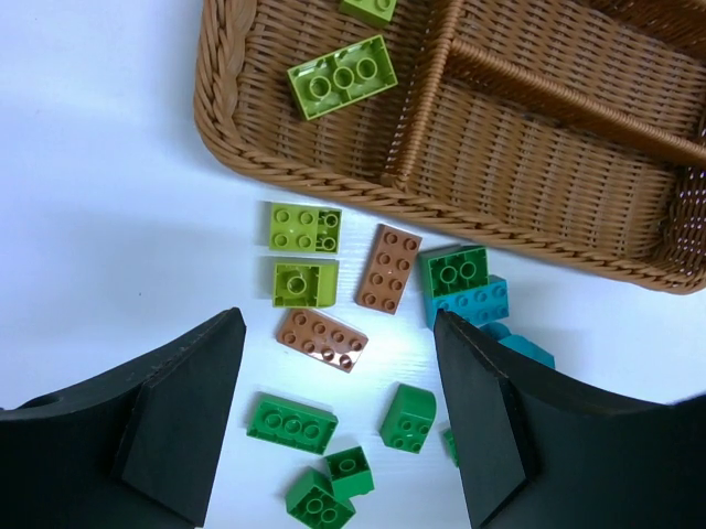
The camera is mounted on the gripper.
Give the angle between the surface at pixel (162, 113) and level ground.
0°

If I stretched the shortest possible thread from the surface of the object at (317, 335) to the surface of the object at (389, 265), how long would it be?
0.8 in

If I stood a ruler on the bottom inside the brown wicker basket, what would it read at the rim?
2.2 in

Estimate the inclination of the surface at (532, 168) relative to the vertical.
90°

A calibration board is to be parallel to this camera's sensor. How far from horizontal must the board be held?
18°

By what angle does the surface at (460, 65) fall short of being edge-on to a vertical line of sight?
2°

